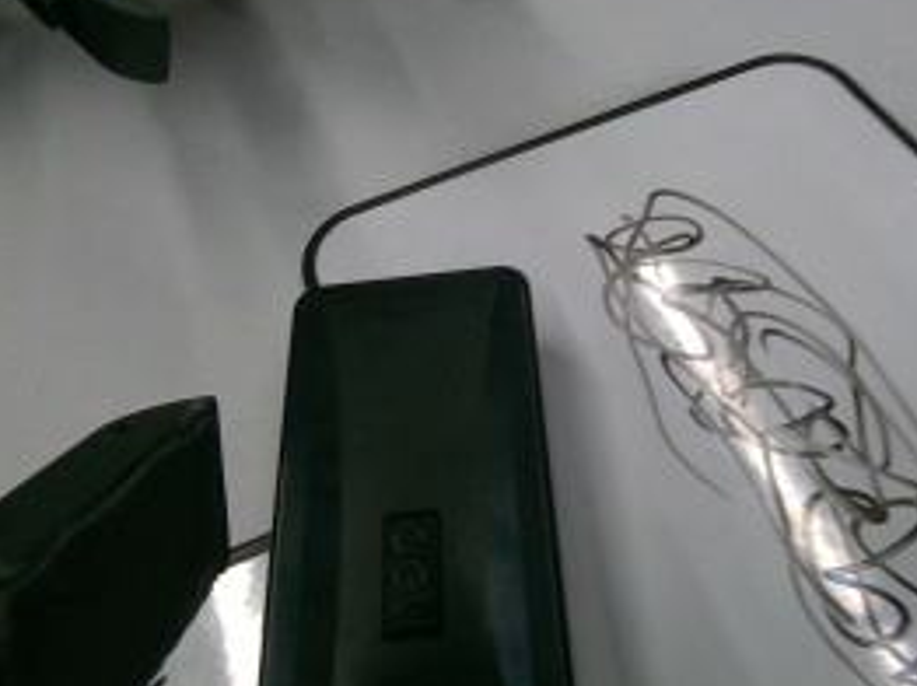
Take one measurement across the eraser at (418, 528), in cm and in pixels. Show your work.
Actual span ≈ 4.8 cm
Edge pixels: (278, 528), (554, 528)
Span in the image = 554 − 278 = 276 px
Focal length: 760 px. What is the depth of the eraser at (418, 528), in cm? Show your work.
Distance from the camera = focal length × actual span ÷ span in the image = 760 × 4.8 ÷ 276 = 13.2 cm
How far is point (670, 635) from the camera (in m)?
0.143
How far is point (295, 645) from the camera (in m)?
0.120
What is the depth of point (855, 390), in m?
0.165
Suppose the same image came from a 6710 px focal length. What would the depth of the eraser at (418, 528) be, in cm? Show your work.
Distance from the camera = focal length × actual span ÷ span in the image = 6710 × 4.8 ÷ 276 = 116.7 cm
